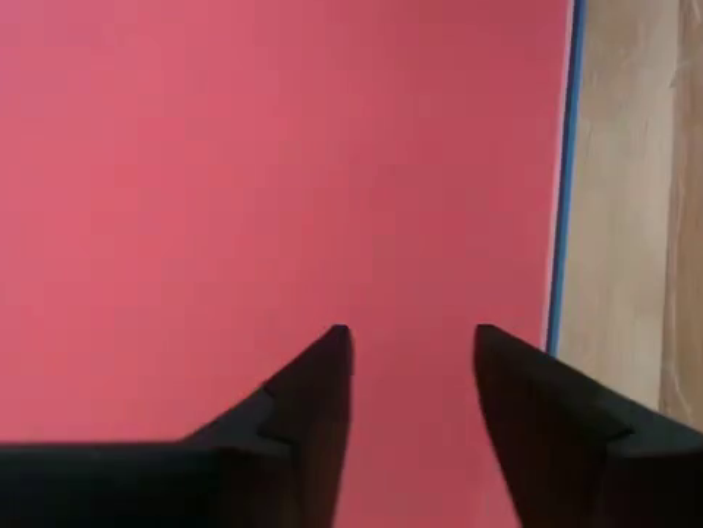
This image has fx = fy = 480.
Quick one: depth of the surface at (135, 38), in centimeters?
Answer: 19.0 cm.
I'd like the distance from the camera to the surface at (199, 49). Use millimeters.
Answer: 185 mm.
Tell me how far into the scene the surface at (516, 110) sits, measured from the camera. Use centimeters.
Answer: 15.7 cm.
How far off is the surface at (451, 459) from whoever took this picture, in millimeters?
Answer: 139 mm.
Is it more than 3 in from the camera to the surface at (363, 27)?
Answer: Yep.
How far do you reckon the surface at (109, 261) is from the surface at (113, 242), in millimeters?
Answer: 7 mm.
